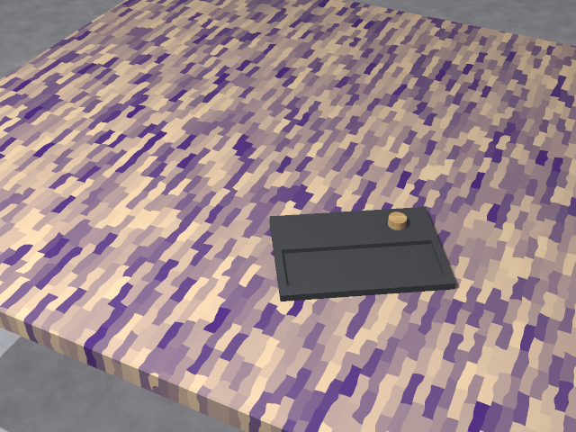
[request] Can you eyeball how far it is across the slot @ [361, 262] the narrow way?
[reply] ~5.1 centimeters
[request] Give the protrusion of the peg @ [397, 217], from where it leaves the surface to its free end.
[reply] ~0.9 centimeters
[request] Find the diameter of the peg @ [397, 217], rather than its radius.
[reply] ~1.9 centimeters
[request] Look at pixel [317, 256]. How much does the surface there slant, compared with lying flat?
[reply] ~1 deg
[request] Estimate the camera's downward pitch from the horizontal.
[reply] ~40 deg
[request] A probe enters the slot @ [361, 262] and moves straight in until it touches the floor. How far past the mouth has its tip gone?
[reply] ~0.5 centimeters
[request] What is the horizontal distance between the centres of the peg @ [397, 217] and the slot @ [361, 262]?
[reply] ~7.2 centimeters
